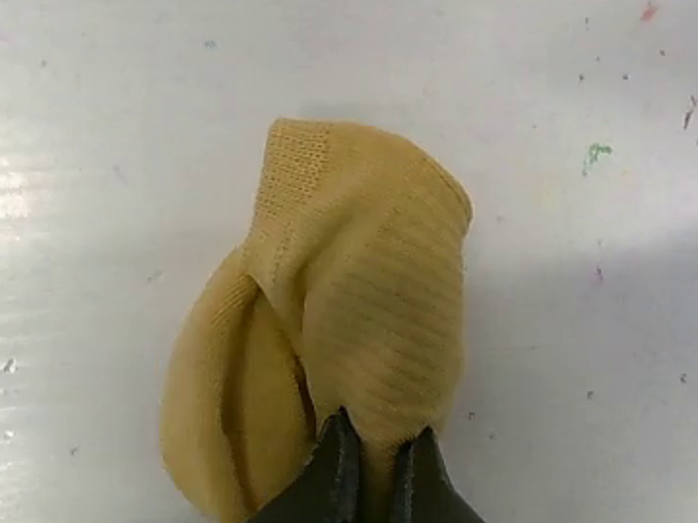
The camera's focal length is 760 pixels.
<question>Which is closer to where the photo was taken from, the mustard-yellow sock at pixel (328, 322) or the point at (239, 194)?</question>
<answer>the mustard-yellow sock at pixel (328, 322)</answer>
<question>Give the depth of the point at (375, 171) relative to the camera.</question>
<answer>12.9 cm</answer>
<question>Estimate the camera's range to the point at (419, 394).</question>
<answer>13.0 cm</answer>
<question>Could you figure out which of the point at (431, 363) and the point at (571, 128) is farther away?</question>
<answer>the point at (571, 128)</answer>
<question>Estimate the distance between the camera and the point at (605, 252).</question>
<answer>18.4 cm</answer>
